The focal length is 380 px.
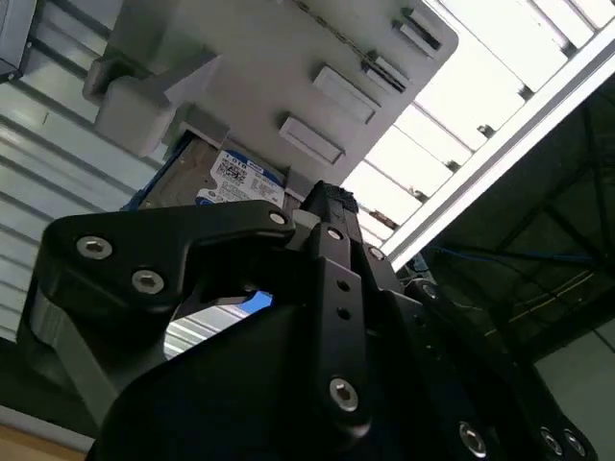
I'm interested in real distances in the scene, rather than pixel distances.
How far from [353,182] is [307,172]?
46mm

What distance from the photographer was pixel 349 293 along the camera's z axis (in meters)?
0.090

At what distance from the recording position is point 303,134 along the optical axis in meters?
0.313

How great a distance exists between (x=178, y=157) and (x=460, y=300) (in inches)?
57.84

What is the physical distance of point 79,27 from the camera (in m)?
0.287

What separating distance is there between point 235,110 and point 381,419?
28.4cm

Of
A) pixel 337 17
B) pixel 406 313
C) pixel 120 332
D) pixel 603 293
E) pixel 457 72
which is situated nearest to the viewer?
pixel 120 332

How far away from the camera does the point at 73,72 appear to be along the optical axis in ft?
0.998

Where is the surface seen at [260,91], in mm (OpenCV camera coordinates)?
(-35, -109, 302)

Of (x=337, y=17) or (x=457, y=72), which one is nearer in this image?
(x=337, y=17)

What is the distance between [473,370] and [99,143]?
34.8 centimetres

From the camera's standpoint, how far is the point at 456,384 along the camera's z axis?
77 mm

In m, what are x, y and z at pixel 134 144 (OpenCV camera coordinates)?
(-0.083, -0.041, 0.184)

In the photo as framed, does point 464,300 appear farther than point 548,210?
Yes

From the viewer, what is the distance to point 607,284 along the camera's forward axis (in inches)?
55.83

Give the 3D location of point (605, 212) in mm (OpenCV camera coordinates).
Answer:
(968, -52, 1215)

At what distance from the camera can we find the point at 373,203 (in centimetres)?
36.4

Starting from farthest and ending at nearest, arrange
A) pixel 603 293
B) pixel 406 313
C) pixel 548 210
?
1. pixel 603 293
2. pixel 548 210
3. pixel 406 313

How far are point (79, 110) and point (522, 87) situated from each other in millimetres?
368

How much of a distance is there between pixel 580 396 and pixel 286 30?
63.88 inches

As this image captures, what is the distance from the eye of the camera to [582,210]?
1.256 meters

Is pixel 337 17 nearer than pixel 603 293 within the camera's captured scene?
Yes

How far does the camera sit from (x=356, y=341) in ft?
0.249
